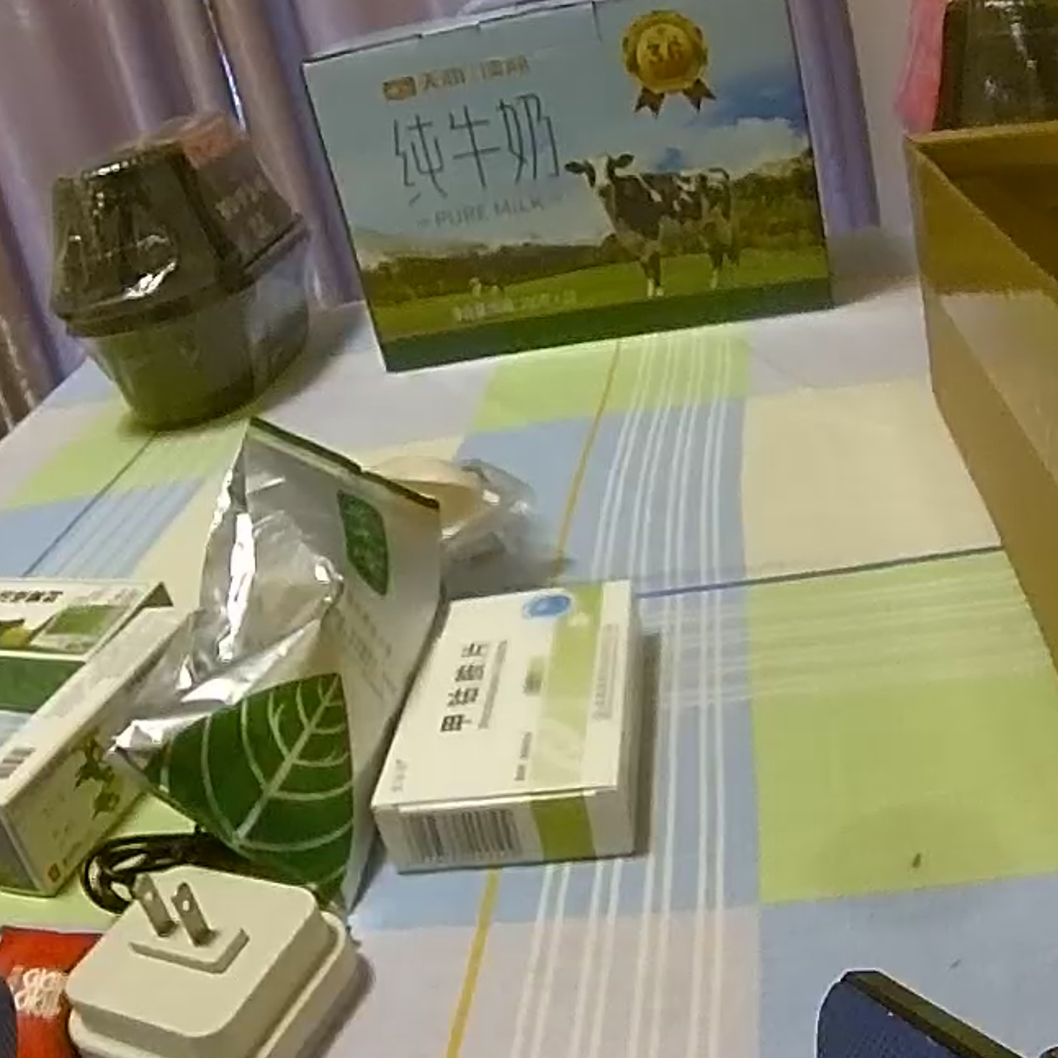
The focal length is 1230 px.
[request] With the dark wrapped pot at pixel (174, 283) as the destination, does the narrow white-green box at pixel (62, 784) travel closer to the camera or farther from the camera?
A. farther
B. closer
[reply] A. farther
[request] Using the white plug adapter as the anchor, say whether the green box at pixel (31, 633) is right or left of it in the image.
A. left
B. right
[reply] A. left
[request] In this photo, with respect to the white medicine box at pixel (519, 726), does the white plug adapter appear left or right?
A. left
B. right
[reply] A. left
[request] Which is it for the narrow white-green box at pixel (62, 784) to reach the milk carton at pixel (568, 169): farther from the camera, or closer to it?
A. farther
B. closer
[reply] A. farther
